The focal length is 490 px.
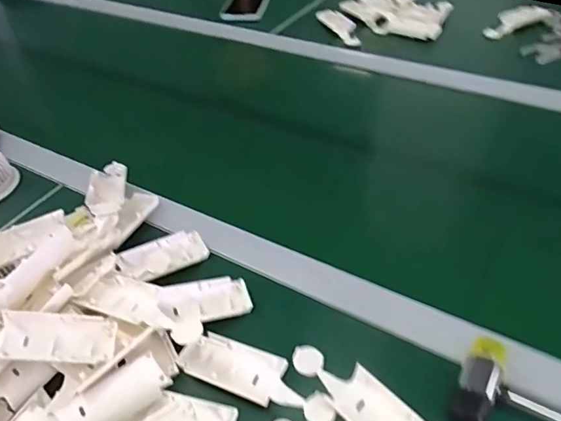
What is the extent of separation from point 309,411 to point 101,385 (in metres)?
0.163

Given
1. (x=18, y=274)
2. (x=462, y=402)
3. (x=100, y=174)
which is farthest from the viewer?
(x=100, y=174)

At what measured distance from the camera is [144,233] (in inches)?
21.06

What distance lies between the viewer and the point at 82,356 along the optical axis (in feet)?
1.239

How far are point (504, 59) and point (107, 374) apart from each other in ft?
2.468

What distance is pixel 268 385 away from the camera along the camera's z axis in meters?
0.388

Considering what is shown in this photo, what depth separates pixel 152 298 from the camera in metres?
0.410

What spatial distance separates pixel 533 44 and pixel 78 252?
766 mm

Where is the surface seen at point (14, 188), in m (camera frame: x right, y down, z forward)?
(-0.330, -0.026, 0.604)

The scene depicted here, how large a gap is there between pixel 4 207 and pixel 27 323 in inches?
10.29

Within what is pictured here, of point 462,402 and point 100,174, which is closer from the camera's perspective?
point 462,402

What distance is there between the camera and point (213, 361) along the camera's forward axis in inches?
16.04

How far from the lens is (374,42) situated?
871mm

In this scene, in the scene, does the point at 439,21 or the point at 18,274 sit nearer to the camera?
the point at 18,274

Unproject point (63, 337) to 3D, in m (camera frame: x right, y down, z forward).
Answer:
(-0.171, 0.100, 0.380)

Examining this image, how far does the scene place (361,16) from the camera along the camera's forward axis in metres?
0.927

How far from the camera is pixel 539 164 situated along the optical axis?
2.530 ft

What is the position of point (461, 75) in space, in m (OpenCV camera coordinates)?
(0.233, -0.174, 0.643)

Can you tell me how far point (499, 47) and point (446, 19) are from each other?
118mm

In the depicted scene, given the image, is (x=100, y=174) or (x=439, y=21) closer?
(x=100, y=174)

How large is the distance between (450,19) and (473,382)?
0.723m

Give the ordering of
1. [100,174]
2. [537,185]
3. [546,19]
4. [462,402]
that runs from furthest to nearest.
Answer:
[546,19], [537,185], [100,174], [462,402]

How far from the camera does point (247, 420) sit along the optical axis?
1.192ft
